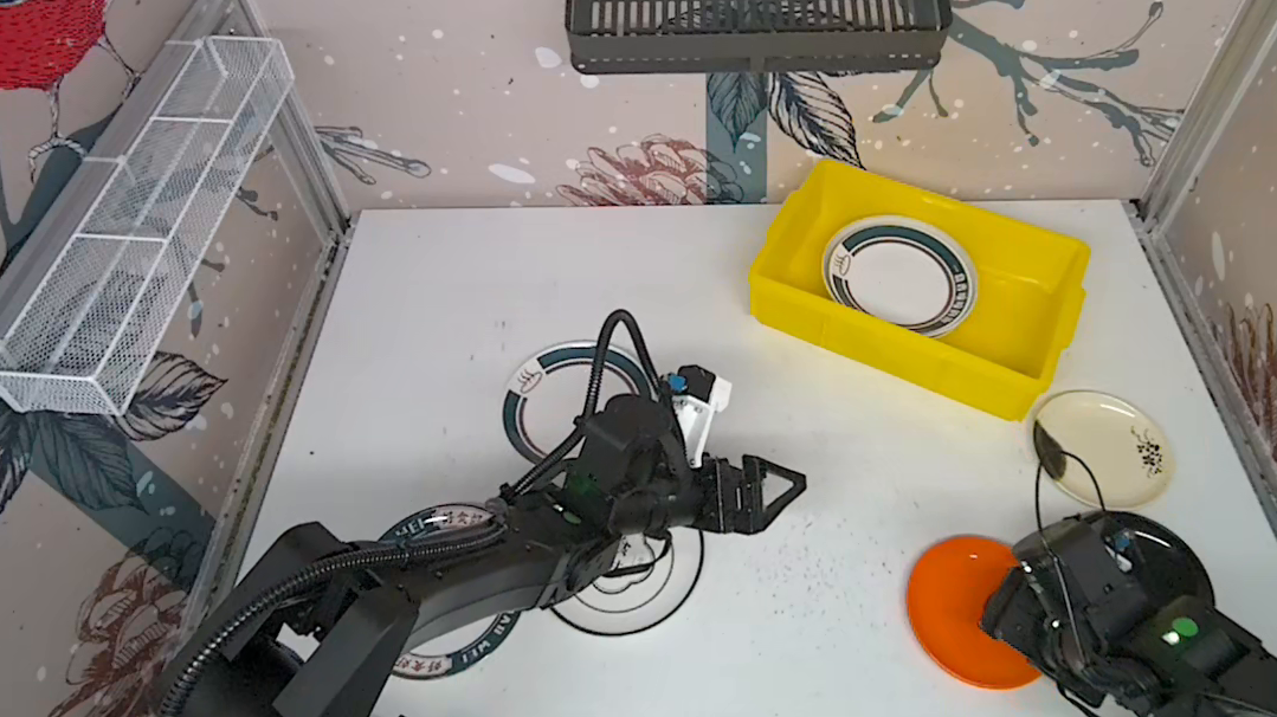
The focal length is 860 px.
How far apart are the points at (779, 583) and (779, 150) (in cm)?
60.7
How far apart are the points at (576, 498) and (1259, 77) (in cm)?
97.2
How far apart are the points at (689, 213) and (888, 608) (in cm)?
63.1
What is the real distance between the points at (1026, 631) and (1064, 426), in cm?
31.8
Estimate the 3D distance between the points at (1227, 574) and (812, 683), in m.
0.455
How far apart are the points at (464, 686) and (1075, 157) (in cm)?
103.6
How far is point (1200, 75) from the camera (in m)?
1.121
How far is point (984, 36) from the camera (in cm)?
109.6
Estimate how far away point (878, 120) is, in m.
1.194
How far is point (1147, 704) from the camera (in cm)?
58.1
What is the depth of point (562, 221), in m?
1.276
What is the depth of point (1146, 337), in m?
1.111
